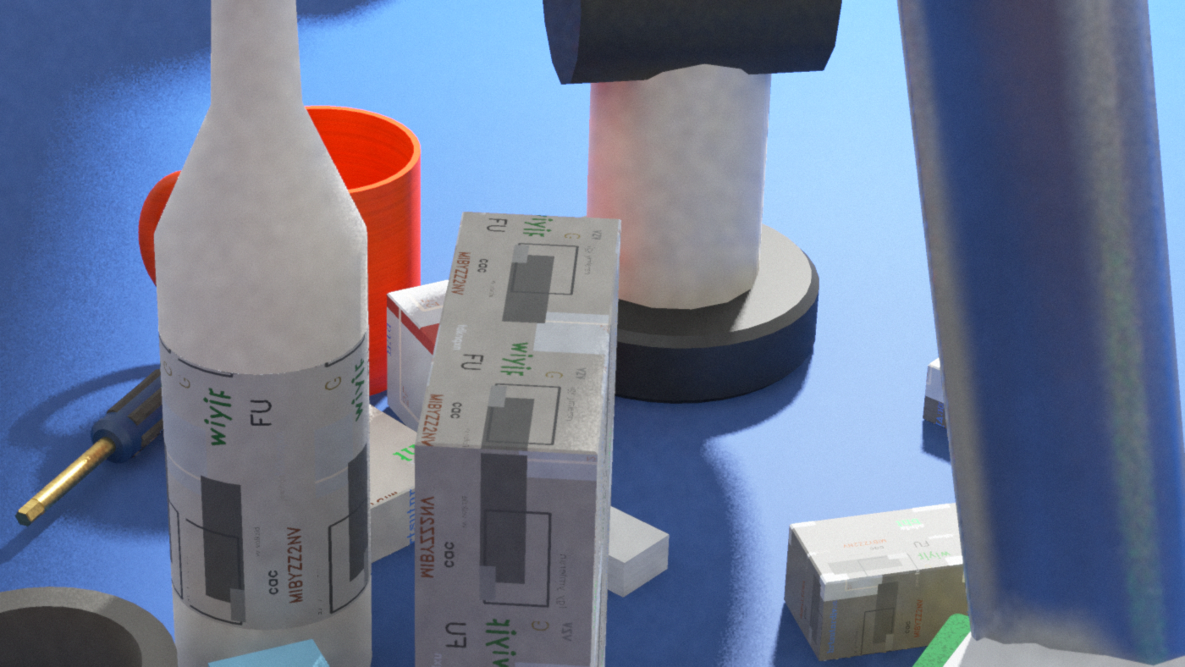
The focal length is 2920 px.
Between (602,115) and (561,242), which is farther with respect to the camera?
(602,115)

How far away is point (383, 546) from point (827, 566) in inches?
7.36

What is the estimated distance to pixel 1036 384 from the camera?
0.838 m

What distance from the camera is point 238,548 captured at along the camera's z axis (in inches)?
42.03

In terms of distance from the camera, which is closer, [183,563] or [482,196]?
[183,563]

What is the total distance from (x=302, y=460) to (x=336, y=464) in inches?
0.62

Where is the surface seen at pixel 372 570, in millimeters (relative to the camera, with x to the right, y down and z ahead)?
(-90, 97, 1192)

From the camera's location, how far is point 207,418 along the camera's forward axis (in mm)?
1044

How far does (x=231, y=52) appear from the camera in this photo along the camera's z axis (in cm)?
99.6

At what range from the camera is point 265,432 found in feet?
3.420

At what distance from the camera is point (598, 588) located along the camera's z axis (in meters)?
0.995

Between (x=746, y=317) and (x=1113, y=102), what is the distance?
513mm

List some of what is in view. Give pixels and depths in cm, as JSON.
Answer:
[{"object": "screwdriver", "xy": [107, 442], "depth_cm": 124.4}]

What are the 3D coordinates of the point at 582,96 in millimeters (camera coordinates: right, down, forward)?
(-5, -130, 1597)

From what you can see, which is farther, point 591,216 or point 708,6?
point 591,216

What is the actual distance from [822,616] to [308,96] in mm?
568

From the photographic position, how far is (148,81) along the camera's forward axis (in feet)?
5.245

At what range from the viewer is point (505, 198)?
1.488m
